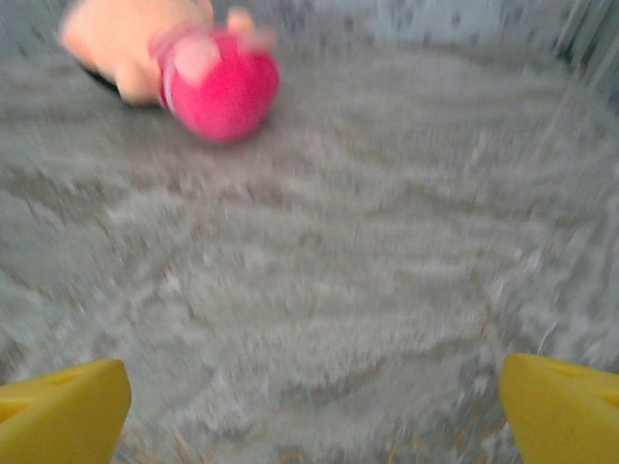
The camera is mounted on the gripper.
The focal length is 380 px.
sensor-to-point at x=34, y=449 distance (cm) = 6.5
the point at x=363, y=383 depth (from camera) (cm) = 18.0
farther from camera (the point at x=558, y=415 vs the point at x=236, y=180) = point at x=236, y=180
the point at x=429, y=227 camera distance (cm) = 23.9
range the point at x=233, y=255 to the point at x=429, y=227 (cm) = 12.4
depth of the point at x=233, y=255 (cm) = 23.1
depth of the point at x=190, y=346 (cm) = 19.5
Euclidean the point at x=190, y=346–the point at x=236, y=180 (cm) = 12.5
